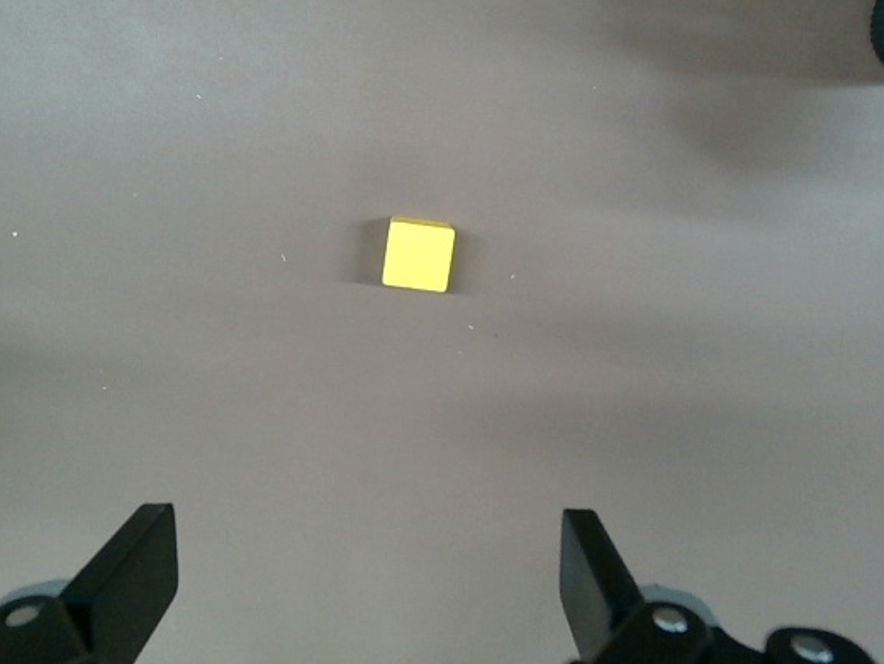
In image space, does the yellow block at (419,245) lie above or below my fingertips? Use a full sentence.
The yellow block at (419,245) appears above the fingertips in the photo.
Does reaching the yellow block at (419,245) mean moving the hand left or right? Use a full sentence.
To bring the tool in line with the yellow block at (419,245), nudge it right.
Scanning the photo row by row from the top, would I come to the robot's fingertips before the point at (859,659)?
Yes.
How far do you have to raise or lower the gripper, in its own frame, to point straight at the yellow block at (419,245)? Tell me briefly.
Go 2.0 inches up.
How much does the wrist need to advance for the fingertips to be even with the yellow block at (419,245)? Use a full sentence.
The fingertips would come level with the yellow block at (419,245) after a forward move of 13.6 inches.
